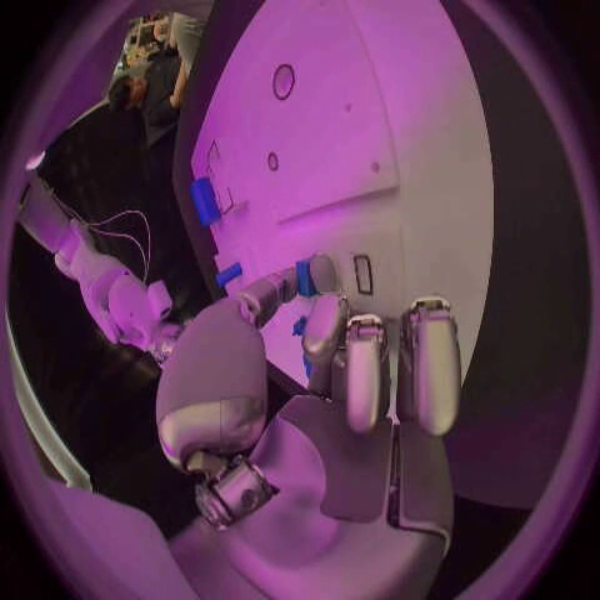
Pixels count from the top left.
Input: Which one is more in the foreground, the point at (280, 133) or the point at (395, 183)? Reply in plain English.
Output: the point at (395, 183)
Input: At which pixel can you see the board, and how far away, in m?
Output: (339, 139), 0.079 m
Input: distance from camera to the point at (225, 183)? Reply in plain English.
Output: Looks like 0.161 m.
